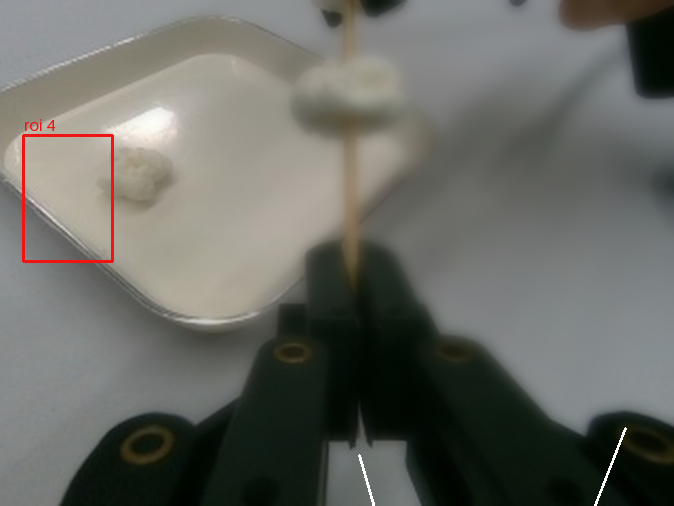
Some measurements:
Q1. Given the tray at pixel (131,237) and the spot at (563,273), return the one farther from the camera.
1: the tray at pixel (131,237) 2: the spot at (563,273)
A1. 2

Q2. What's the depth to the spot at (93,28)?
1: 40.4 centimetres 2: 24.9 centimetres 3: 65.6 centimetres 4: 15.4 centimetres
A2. 2

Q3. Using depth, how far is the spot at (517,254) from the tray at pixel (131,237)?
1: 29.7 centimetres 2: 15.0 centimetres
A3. 2

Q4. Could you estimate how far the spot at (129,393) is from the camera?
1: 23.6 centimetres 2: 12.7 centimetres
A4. 2

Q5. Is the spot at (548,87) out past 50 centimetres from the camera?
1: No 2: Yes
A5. 1

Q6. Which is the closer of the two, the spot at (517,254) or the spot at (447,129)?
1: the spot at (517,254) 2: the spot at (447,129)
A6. 1

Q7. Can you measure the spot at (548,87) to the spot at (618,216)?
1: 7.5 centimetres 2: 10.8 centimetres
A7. 2

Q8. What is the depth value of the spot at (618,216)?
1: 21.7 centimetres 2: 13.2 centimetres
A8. 1

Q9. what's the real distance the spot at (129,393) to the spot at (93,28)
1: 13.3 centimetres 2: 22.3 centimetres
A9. 2

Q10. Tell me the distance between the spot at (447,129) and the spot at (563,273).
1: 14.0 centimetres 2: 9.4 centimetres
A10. 2

